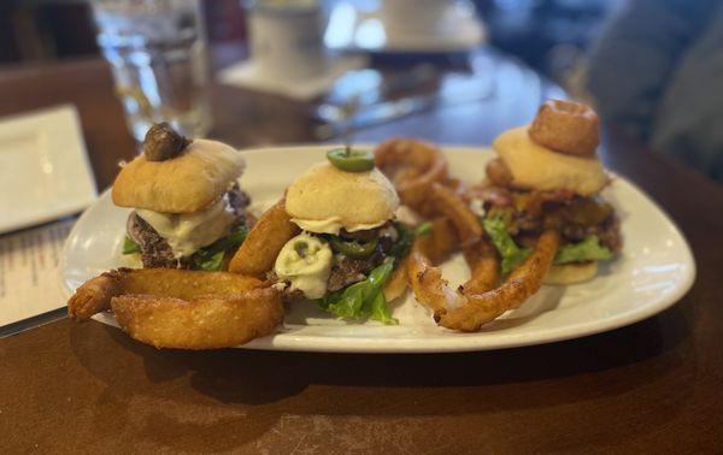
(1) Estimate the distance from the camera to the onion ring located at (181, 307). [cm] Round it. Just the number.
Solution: 36
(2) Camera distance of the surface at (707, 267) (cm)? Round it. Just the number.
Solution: 48
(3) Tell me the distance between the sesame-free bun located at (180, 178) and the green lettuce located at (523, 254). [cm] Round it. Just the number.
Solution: 20
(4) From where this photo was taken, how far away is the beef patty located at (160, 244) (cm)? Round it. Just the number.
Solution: 42
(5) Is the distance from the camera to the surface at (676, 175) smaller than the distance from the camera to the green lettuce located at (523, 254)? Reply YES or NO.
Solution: NO
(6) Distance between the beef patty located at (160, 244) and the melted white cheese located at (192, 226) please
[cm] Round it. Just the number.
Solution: 2
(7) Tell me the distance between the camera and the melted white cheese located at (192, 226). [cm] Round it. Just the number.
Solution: 41
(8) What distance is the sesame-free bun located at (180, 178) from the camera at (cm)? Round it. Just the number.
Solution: 40
